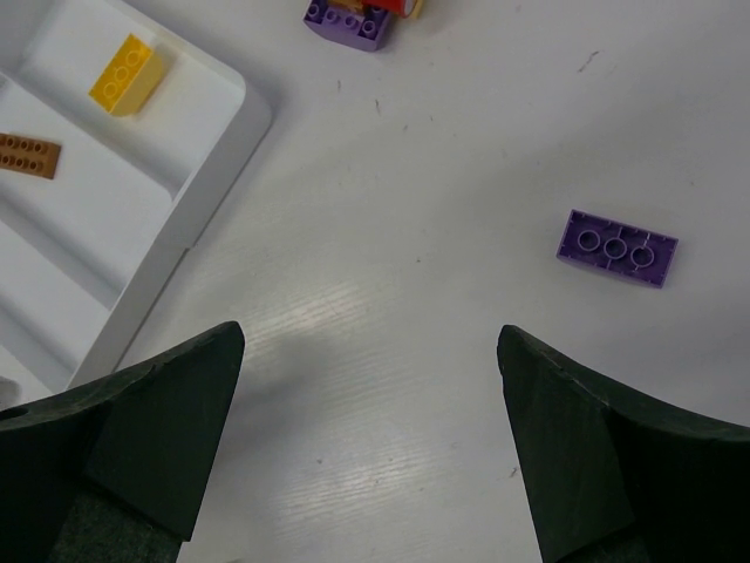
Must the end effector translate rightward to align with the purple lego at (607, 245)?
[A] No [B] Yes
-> B
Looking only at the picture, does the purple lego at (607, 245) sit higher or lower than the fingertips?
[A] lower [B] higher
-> B
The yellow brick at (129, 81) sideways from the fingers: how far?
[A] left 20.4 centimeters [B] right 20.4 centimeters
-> A
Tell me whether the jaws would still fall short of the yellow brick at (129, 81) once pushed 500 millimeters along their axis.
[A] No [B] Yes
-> A
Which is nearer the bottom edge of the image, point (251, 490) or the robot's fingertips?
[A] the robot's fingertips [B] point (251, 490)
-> B
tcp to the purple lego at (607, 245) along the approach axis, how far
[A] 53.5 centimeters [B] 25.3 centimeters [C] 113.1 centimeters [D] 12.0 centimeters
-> D
